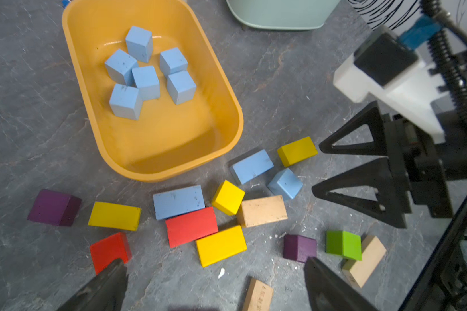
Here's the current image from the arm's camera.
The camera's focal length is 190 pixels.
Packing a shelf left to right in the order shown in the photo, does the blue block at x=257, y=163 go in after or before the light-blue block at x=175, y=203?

After.

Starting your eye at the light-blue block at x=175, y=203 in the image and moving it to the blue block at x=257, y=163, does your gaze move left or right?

Right.

